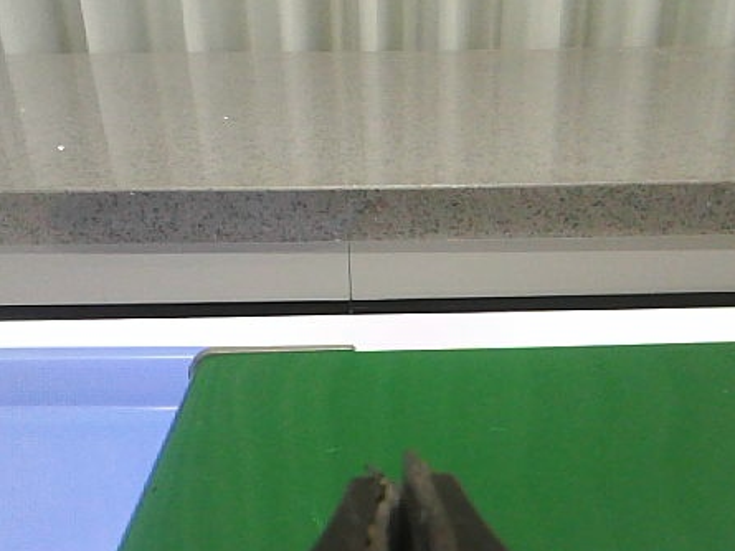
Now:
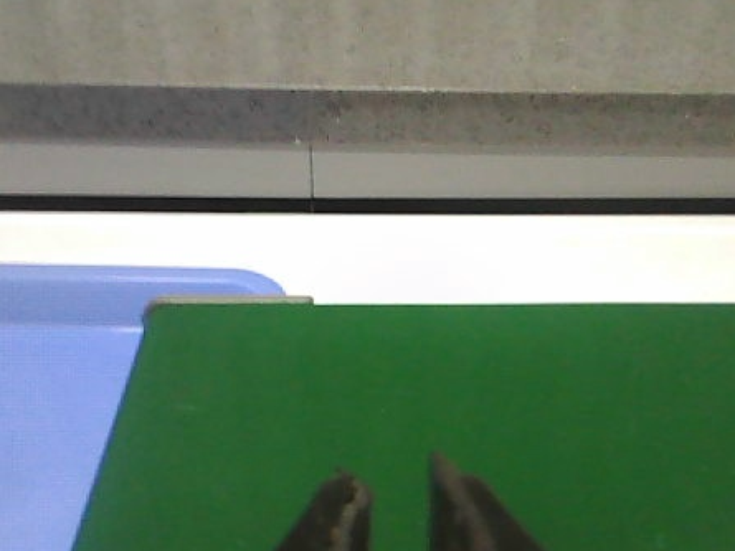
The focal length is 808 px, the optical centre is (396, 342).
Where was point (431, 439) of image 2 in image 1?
[481, 457]
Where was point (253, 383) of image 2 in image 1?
[298, 414]
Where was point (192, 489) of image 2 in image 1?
[238, 501]
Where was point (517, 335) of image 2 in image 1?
[561, 372]
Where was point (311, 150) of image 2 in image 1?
[350, 251]
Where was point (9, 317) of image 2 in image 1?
[57, 396]
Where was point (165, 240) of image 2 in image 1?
[210, 334]
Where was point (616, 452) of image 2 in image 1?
[674, 464]
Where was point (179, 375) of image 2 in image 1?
[225, 409]
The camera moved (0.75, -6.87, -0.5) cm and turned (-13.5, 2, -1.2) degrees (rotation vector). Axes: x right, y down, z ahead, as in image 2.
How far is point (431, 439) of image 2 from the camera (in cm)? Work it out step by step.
In image 1: (481, 457)
Lens distortion: small
Corrected for the turn = (481, 457) rotated by (13.5, -2, 1.2) degrees = (452, 267)
Parallax in y = 267 - 439 = -172 px
Pixels from centre = 267 - 342 = -75 px
Depth = (focal length * move down - pixels from centre * move ahead) / parallax = (808 * (-6.87) - (-75) * (-0.5)) / (-172) = (-5550.96 - 37.5) / (-172) = -5588.46 / (-172) = 32.5 cm
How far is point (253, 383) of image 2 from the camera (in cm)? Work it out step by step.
In image 1: (298, 414)
Lens distortion: small
Corrected for the turn = (298, 414) rotated by (13.5, -2, 1.2) degrees = (269, 220)
Parallax in y = 220 - 383 = -163 px
Pixels from centre = 220 - 342 = -122 px
Depth = (focal length * move down - pixels from centre * move ahead) / parallax = (808 * (-6.87) - (-122) * (-0.5)) / (-163) = (-5550.96 - 61) / (-163) = -5611.96 / (-163) = 34.4 cm
